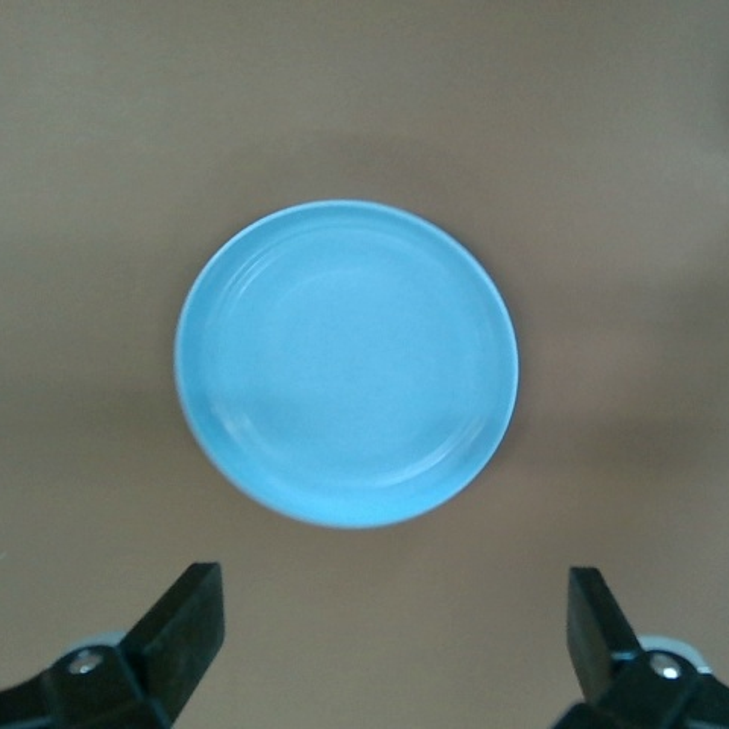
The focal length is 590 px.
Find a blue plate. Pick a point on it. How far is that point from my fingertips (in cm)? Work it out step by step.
Where the fingertips would meet: pixel (401, 581), depth: about 16.4 cm
Blue plate: pixel (347, 345), depth: about 35.5 cm
Ahead = object depth - fingertip depth = 35.5 - 16.4 = 19.1 cm
Right of the fingertips: about -4.5 cm
Down from the fingertips: about -7.3 cm
Total distance = sqrt(ahead^2 + right^2 + down^2) = sqrt(19.1^2 + (-4.5)^2 + (-7.3)^2) = 20.9 cm
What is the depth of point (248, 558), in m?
0.40
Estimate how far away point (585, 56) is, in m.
0.32
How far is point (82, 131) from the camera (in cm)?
32.3
